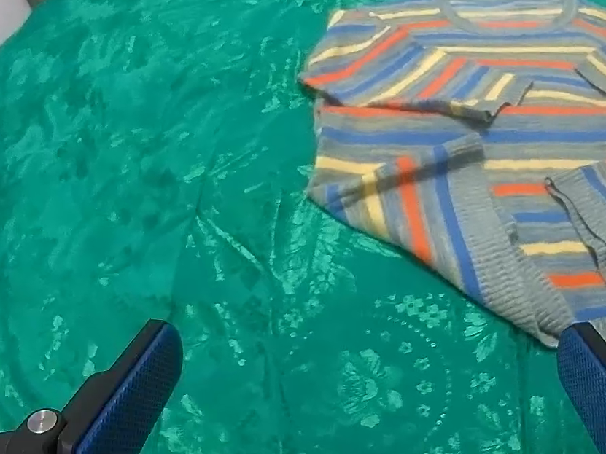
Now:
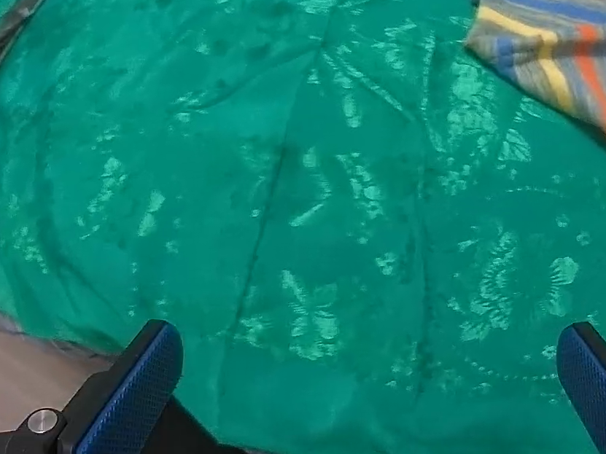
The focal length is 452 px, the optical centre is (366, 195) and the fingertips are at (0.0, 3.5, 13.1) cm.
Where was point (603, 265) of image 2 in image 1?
[425, 367]
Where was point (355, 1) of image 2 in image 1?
[221, 165]
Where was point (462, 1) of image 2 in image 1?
[308, 148]
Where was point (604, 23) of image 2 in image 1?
[429, 145]
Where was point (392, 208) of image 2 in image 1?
[253, 343]
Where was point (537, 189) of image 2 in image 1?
[362, 314]
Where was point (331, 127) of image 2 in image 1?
[205, 283]
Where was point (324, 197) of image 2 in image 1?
[206, 338]
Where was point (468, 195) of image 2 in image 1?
[307, 327]
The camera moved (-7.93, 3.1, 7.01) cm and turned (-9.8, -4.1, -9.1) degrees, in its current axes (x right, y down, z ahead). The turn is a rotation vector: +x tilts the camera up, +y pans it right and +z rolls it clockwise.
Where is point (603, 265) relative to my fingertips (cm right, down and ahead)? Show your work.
In image 1: (425, 367)
Lens distortion: too large to triangulate
Depth ~ 20.6 cm
Right of the camera ~ 12.1 cm
Down from the camera ~ 3.6 cm
From the fingertips = (right, down, depth) - fingertips = (12.1, 3.6, 20.6) - (0.0, 3.5, 13.1) = (12.1, 0.1, 7.5) cm
Would the fingertips close on that exact spot? no
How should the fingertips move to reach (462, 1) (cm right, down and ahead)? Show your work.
In image 1: (308, 148)
Lens distortion: too large to triangulate
Depth ~ 29.6 cm
Right of the camera ~ 6.8 cm
Down from the camera ~ -13.8 cm
From the fingertips = (right, down, depth) - fingertips = (6.8, -13.8, 29.6) - (0.0, 3.5, 13.1) = (6.8, -17.3, 16.5) cm
Would the fingertips close on that exact spot? no
